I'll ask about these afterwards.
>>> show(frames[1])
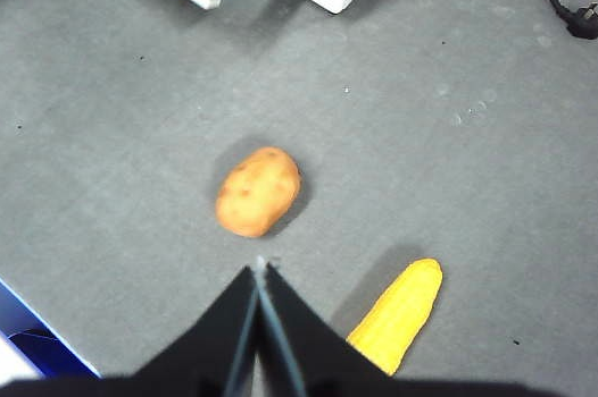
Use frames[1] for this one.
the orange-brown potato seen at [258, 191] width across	62 mm.
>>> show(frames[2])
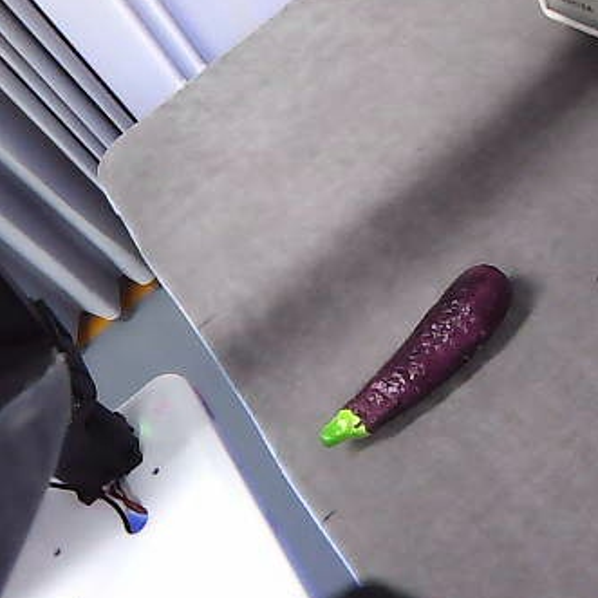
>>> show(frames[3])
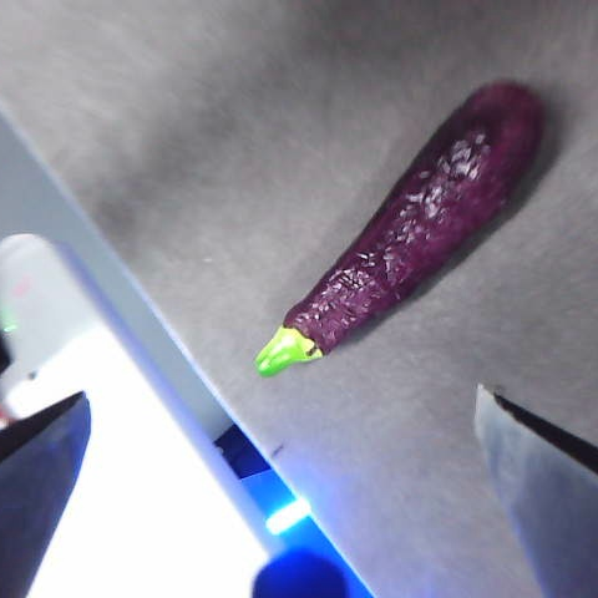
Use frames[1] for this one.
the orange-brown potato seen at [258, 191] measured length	90 mm.
